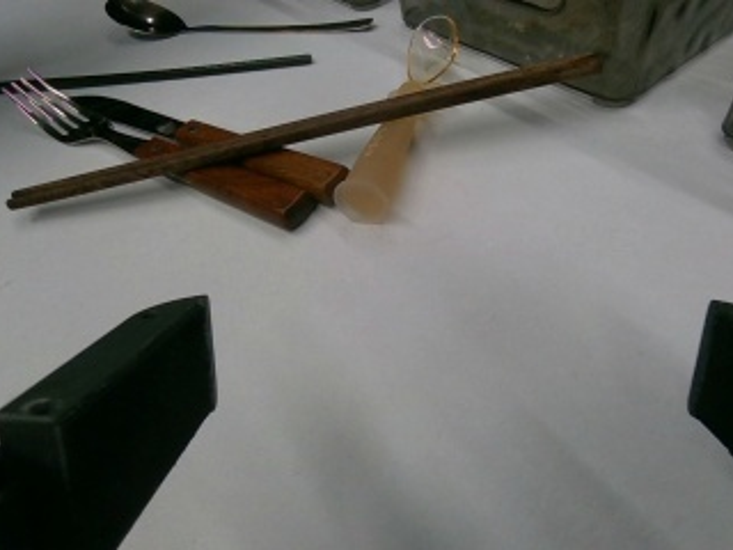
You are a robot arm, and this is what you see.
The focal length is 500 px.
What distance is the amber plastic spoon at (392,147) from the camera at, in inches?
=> Depth: 7.5 in.
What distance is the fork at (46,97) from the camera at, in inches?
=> Depth: 11.2 in.
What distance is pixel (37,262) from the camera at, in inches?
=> Depth: 8.1 in.
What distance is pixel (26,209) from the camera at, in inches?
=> Depth: 9.2 in.
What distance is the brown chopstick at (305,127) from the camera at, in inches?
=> Depth: 7.9 in.
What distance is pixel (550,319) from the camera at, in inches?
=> Depth: 5.7 in.
